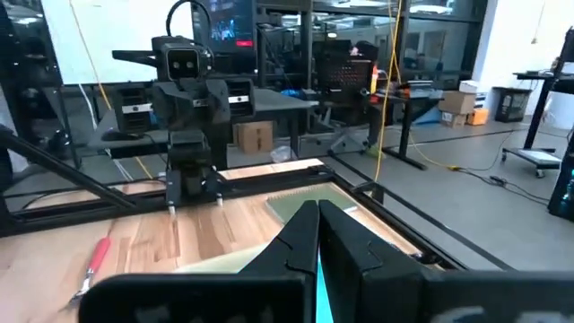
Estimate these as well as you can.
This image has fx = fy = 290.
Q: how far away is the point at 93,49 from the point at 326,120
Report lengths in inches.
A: 101.4 in.
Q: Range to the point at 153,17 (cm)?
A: 265.1 cm.
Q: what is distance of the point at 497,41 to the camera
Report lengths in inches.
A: 183.7 in.
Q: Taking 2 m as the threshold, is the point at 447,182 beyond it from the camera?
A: Yes.
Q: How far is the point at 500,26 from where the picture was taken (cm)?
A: 459.5 cm.
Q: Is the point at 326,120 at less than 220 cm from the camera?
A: No.
